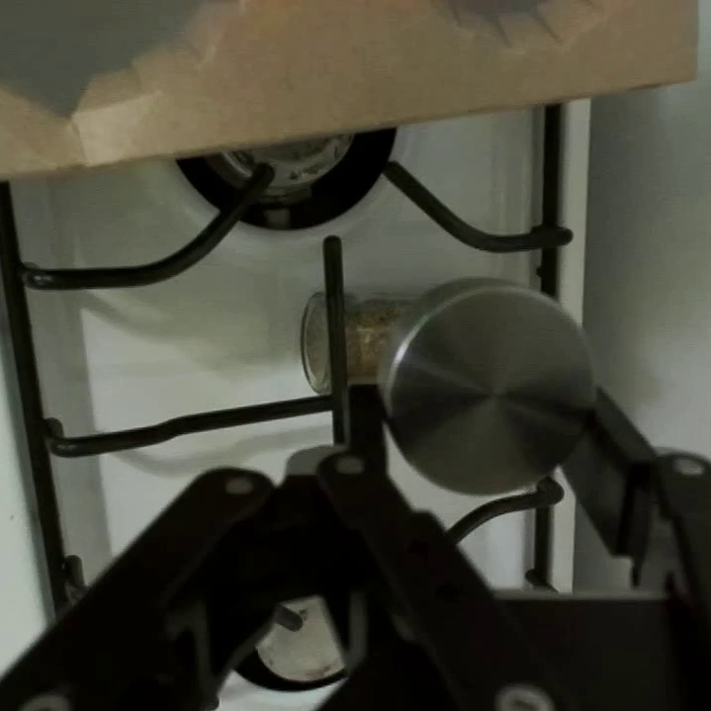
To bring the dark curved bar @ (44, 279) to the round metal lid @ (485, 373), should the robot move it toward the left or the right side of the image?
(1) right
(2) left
1
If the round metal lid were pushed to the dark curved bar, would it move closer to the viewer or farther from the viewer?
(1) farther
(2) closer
1
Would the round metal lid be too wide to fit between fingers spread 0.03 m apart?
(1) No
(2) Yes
2
